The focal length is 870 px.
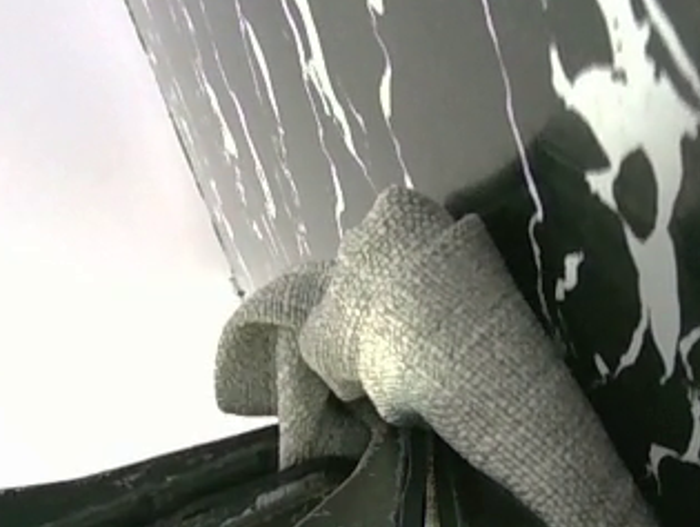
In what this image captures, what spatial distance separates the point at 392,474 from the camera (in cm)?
10.7

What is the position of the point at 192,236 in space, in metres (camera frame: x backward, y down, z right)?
(-0.738, -0.021, -0.128)

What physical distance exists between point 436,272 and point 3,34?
552 millimetres

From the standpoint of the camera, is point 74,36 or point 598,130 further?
point 74,36

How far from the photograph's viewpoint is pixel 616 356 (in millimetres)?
96

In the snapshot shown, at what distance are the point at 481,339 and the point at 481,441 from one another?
0.040ft

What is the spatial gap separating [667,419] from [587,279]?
0.057ft

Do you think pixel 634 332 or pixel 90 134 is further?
pixel 90 134

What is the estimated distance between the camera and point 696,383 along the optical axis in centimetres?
8.1

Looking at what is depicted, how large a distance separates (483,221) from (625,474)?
39 mm

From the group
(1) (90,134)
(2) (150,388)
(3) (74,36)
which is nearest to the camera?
(3) (74,36)

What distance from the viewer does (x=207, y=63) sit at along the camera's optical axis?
32.0 centimetres

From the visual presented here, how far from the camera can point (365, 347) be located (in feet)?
0.380

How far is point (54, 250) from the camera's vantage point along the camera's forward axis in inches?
27.59

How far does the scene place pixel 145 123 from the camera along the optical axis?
0.658m

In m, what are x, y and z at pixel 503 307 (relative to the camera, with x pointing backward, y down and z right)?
(-0.106, 0.006, 0.019)

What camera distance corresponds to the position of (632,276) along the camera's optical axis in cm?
8.5

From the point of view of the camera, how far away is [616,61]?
0.237ft

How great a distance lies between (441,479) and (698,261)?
51 mm

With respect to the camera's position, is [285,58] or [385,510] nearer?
[385,510]

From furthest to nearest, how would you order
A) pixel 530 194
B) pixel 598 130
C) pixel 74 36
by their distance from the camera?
pixel 74 36 → pixel 530 194 → pixel 598 130

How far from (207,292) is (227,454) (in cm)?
65.7

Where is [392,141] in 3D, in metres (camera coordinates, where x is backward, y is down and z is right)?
(-0.144, -0.020, 0.007)
